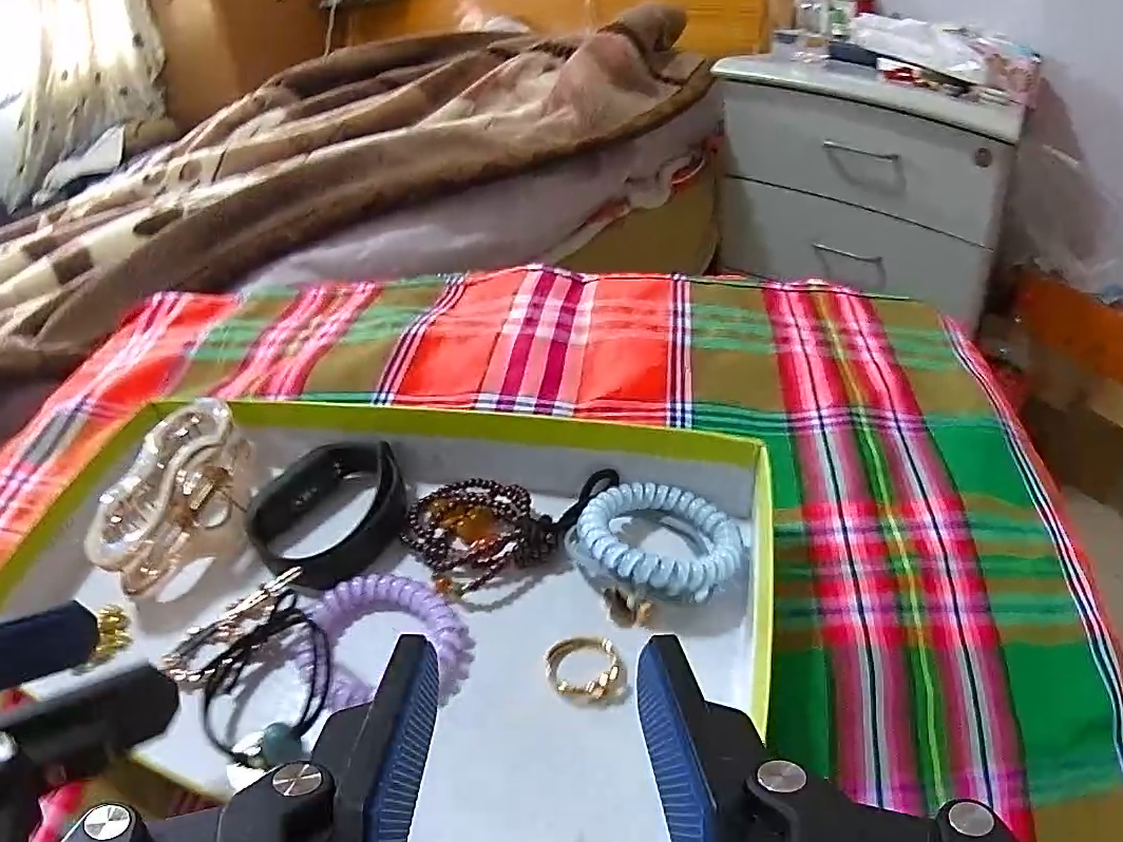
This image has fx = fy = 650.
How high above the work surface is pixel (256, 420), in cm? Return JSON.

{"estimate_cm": 2.1}

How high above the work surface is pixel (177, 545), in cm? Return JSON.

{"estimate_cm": 2.0}

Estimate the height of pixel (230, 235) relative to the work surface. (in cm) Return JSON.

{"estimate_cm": 0.0}

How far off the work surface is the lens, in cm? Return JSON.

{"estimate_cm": 17.2}

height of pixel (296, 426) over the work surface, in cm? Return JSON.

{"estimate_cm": 1.9}

